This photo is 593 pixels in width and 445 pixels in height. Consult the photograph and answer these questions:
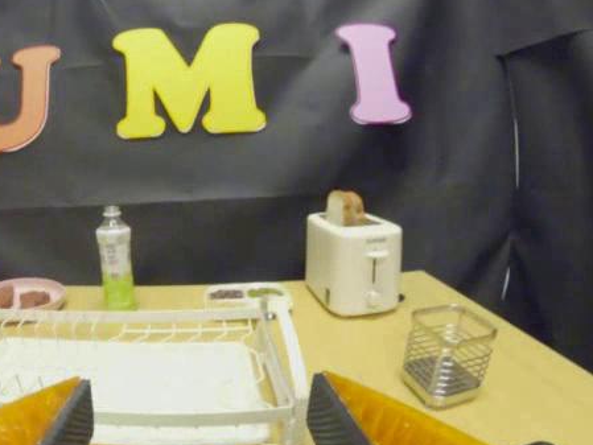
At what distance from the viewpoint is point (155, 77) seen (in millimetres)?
901

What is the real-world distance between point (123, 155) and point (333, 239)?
537 mm

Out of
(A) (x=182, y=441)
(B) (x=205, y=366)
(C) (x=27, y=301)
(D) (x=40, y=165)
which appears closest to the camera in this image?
(A) (x=182, y=441)

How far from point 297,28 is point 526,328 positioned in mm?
1076

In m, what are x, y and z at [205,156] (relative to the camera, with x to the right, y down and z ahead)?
(-0.206, -0.175, 0.952)

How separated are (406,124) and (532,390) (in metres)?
0.813

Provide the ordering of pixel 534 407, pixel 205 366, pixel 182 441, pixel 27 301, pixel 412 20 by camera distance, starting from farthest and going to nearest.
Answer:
1. pixel 412 20
2. pixel 27 301
3. pixel 205 366
4. pixel 534 407
5. pixel 182 441

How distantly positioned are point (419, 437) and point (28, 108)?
1.052 m

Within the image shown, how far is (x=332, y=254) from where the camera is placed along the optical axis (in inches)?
28.32

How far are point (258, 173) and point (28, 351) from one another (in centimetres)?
66.8

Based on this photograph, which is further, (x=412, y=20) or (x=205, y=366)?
(x=412, y=20)

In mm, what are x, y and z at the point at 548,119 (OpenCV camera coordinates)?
(663, -287, 913)

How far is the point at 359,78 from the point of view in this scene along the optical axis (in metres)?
1.007

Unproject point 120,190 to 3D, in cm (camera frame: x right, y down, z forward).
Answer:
(-39.8, -8.4, 91.3)

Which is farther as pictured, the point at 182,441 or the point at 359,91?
the point at 359,91

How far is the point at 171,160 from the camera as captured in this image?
36.79 inches

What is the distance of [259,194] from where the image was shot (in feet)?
3.242

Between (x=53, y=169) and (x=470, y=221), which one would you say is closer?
(x=53, y=169)

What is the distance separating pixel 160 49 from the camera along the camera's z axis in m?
0.894

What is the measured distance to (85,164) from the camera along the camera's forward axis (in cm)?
88.5

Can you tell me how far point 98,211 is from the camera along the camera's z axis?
2.971ft

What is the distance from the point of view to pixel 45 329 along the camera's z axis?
0.556 meters

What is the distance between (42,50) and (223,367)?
918mm
